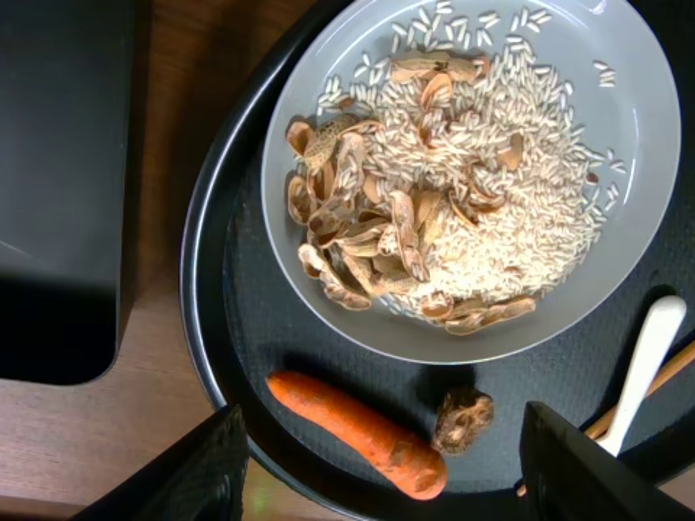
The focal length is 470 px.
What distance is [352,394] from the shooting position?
0.28m

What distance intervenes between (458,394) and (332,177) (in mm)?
150

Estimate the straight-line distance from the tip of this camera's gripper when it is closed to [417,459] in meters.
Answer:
0.20

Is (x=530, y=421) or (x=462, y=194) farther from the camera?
(x=462, y=194)

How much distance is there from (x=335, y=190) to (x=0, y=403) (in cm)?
22.9

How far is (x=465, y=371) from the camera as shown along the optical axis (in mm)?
275

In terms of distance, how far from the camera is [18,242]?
9.14 inches

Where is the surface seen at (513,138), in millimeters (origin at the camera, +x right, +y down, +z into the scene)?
(73, -54, 201)

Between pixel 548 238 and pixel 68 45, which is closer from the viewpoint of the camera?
pixel 68 45

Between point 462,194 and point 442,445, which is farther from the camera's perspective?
point 442,445

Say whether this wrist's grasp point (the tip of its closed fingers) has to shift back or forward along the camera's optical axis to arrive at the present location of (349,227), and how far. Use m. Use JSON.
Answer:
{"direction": "forward", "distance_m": 0.119}

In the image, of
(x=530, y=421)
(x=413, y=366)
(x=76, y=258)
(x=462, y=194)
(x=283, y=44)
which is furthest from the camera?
(x=413, y=366)

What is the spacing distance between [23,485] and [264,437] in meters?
0.16

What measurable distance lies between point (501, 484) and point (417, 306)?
0.17m

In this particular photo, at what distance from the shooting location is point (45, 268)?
23.9cm

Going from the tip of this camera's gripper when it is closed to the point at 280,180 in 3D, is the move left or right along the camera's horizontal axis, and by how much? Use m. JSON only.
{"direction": "left", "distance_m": 0.036}

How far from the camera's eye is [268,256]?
0.24 meters

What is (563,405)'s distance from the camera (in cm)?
29.2

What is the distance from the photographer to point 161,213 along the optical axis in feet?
0.75

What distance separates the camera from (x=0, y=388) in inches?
10.75

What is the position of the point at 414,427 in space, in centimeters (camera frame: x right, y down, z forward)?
(4.3, 10.6, 29.5)

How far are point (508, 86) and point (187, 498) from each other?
0.625ft

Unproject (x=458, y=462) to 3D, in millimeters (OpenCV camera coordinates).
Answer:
(76, 137, 313)

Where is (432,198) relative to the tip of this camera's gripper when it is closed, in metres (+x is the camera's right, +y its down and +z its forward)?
(0.030, -0.061, 0.110)

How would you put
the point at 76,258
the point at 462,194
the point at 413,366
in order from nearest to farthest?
the point at 462,194 < the point at 76,258 < the point at 413,366

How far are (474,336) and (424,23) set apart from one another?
0.16 metres

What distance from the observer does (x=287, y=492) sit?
323 millimetres
